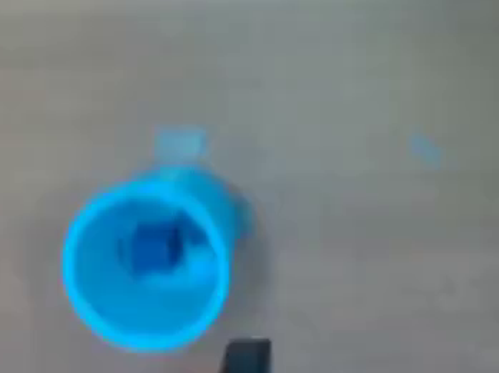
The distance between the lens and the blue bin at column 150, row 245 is 55.6 centimeters.
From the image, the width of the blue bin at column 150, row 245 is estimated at 10.0 centimeters.
